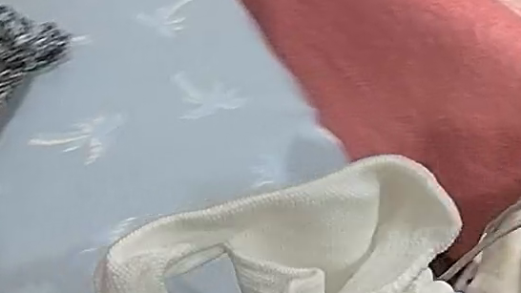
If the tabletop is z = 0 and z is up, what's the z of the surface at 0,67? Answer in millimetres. Its height is 24 millimeters.
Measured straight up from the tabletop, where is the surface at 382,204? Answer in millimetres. It's 161 millimeters up.
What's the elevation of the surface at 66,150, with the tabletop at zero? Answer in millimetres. It's 0 millimeters up.
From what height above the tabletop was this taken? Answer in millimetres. The camera is at 258 millimeters.
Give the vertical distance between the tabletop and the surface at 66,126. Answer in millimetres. Its height is 0 millimeters.
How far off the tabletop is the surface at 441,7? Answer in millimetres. Its height is 31 millimeters.
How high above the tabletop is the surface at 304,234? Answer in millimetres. Its height is 158 millimeters.
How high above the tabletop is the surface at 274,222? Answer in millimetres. It's 159 millimeters up.
